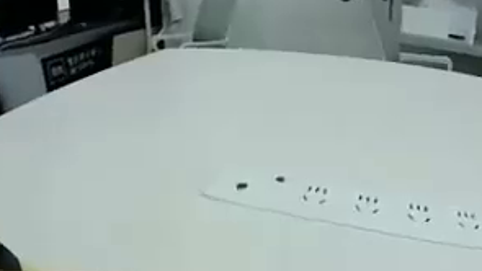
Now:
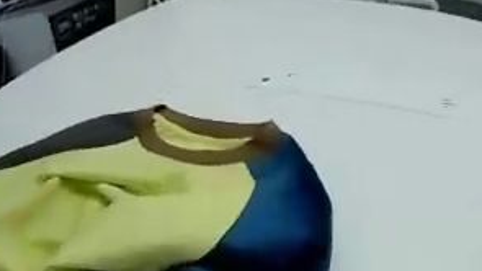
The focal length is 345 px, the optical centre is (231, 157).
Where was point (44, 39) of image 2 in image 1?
[36, 82]
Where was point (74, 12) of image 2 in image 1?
[69, 56]
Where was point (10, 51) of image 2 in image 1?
[2, 90]
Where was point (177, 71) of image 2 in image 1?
[121, 156]
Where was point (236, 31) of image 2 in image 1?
[216, 98]
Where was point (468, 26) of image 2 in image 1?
out of view
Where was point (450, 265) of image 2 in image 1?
out of view
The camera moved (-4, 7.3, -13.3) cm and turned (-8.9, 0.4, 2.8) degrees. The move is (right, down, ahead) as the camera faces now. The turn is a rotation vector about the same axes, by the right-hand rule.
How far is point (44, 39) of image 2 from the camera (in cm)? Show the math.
In image 1: (36, 82)
Lens distortion: too large to triangulate
Depth ~ 176.4 cm
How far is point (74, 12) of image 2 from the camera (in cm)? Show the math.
In image 1: (69, 56)
Lens distortion: too large to triangulate
Depth ~ 184.0 cm
